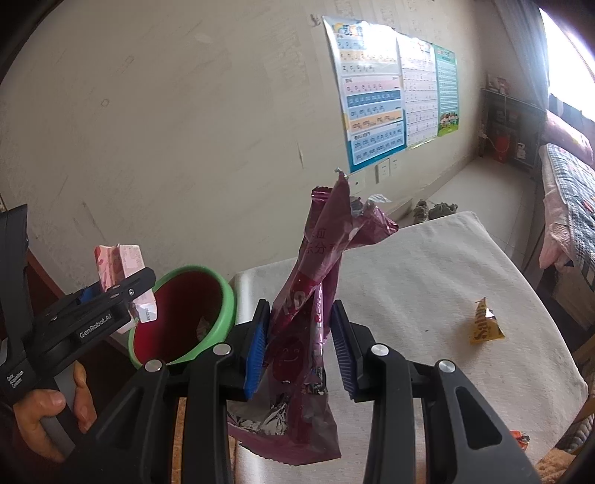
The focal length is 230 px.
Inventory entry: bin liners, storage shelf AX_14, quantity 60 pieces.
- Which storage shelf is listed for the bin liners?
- Shelf AX_14
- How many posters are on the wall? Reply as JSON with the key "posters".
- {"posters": 3}
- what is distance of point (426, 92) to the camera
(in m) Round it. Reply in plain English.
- Around 0.81m.
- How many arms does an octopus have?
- An octopus has eight arms.
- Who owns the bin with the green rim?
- The photo doesn't show who owns the bin, so I can't tell.
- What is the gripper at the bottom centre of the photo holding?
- A crumpled purple foil bag
